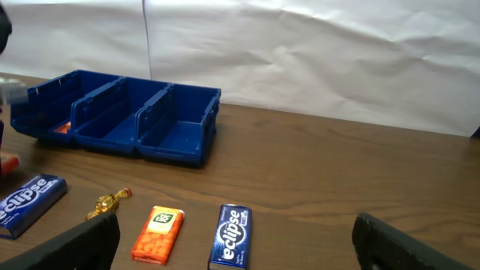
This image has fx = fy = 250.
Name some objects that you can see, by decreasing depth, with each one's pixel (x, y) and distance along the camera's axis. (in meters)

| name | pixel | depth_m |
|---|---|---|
| blue plastic bin | [159, 121] | 0.424 |
| gold wrapped candy | [105, 202] | 0.296 |
| blue eclipse gum pack | [19, 210] | 0.262 |
| orange tic tac box | [156, 240] | 0.260 |
| blue eclipse gum pack | [230, 247] | 0.246 |

